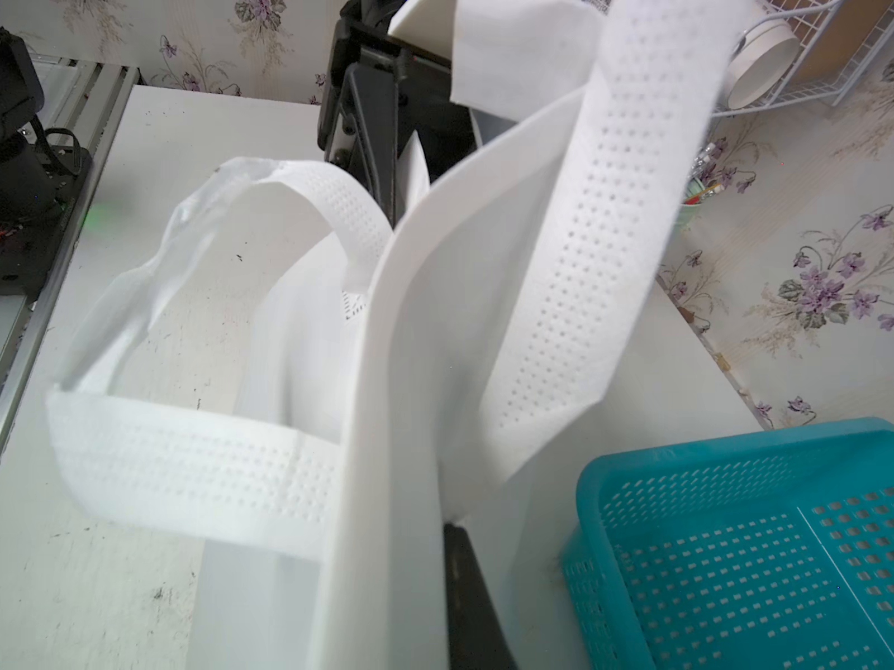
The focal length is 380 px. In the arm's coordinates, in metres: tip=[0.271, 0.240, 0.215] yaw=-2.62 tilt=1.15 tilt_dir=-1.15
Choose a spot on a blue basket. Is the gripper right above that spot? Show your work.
Blue basket: pixel (762, 550)
Where the gripper would land: (435, 547)
Gap right in the picture ≈ 0.361 m
Gap up in the picture ≈ 0.056 m
Picture right, in the arm's axes = (cos(yaw), sin(yaw)) = (cos(-2.62), sin(-2.62)) = (-0.867, -0.498)
Picture up, in the arm's axes = (-sin(yaw), cos(yaw)) = (0.498, -0.867)
Move = gap right × picture right + gap up × picture up = 0.361 × (-0.867, -0.498) + 0.056 × (0.498, -0.867) = (-0.285, -0.228) m
Goal = tip + move = (0.271, 0.240) + (-0.285, -0.228) = (-0.014, 0.012) m
Distance to move = √((-0.285)² + (-0.228)²) = 0.365 m
Lined up (within 0.02 m)? 0.365 ≥ 0.02, so no
